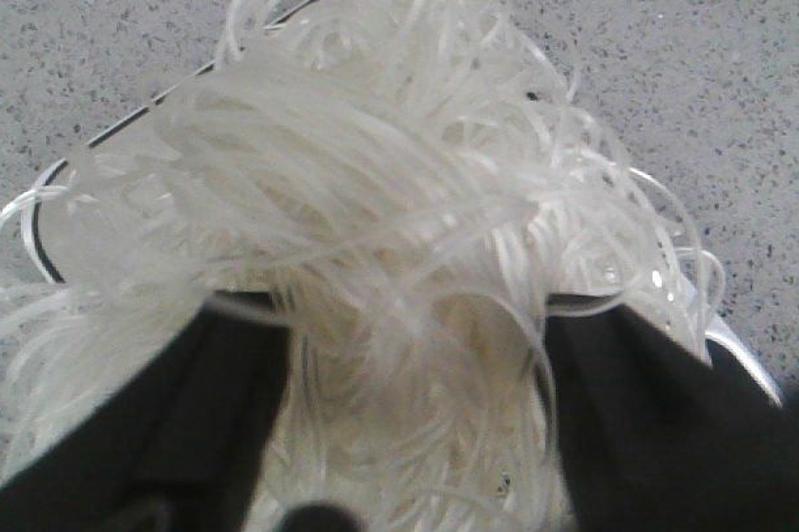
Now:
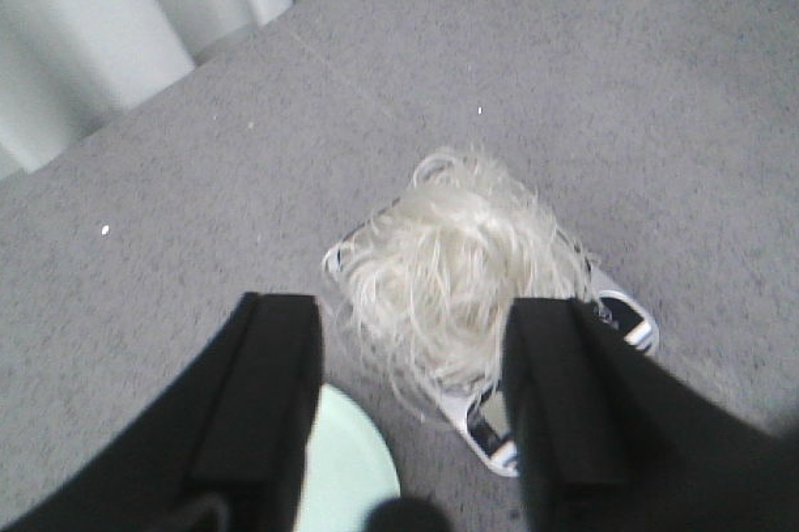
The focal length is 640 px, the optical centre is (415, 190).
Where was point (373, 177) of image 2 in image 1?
out of view
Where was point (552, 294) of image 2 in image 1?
hidden
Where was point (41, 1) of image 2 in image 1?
out of view
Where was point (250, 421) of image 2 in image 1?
on the gripper
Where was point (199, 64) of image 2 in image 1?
out of view
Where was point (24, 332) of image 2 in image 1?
out of view
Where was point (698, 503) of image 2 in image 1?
on the gripper
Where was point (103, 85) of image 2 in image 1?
out of view
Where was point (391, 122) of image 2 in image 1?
out of view
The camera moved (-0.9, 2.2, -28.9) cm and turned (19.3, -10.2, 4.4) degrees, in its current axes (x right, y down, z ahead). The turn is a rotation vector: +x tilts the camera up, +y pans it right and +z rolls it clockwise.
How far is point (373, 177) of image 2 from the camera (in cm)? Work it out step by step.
In image 1: out of view, so can't triangulate
Depth ≈ 55.0 cm
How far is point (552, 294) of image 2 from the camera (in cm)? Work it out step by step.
In image 1: hidden, so can't triangulate
Depth ≈ 40.4 cm
